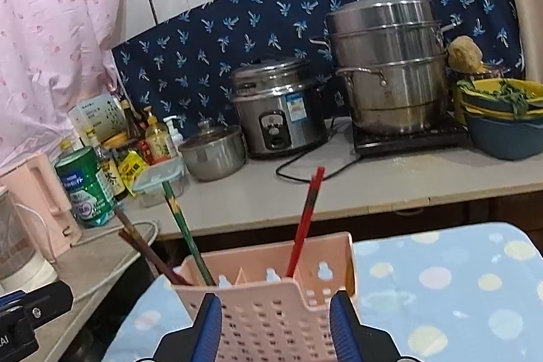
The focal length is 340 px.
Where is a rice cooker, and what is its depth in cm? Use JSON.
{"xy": [277, 102], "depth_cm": 85.6}
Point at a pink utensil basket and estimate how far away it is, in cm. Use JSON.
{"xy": [274, 330], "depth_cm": 33.9}
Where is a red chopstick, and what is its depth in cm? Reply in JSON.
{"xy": [321, 172], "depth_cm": 31.5}
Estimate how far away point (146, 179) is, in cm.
89.3
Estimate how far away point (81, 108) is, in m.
1.017
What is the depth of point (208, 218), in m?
0.741
